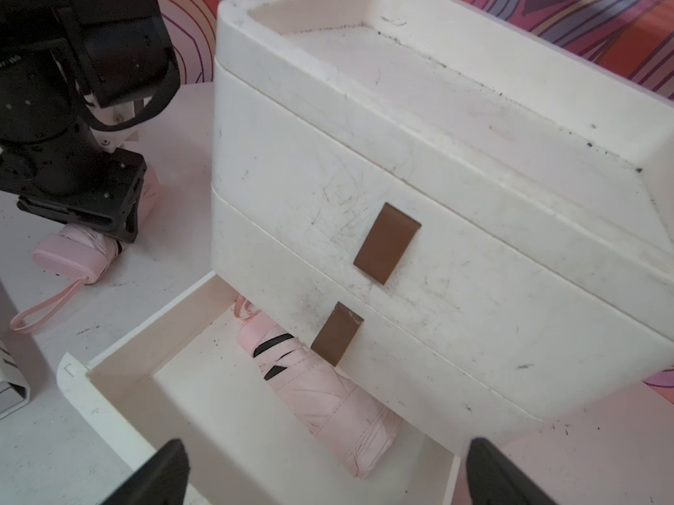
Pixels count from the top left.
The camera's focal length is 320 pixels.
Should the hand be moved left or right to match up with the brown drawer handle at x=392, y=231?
right
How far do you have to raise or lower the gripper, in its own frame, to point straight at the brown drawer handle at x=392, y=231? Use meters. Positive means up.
0.033
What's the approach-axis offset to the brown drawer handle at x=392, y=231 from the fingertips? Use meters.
0.089
